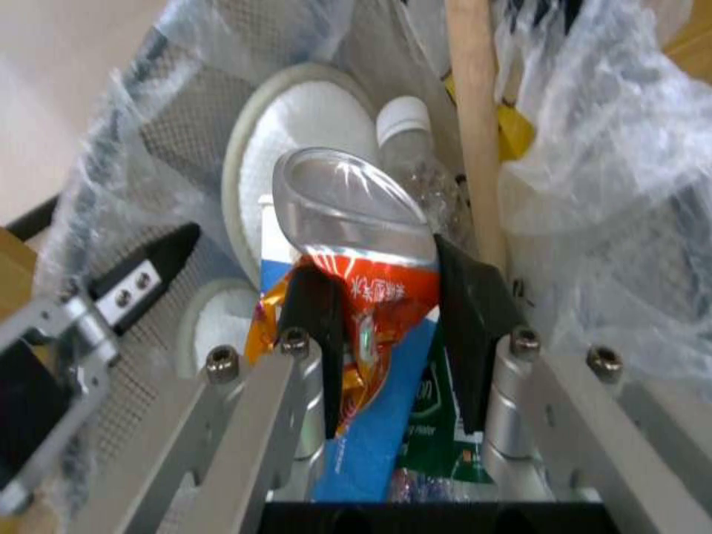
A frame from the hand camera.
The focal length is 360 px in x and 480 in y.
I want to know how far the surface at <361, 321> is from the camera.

roughly 0.111 meters

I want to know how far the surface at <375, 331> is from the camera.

roughly 0.113 meters

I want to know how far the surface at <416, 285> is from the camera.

roughly 0.113 meters

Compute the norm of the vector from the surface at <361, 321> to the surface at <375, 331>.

roughly 0.006 meters

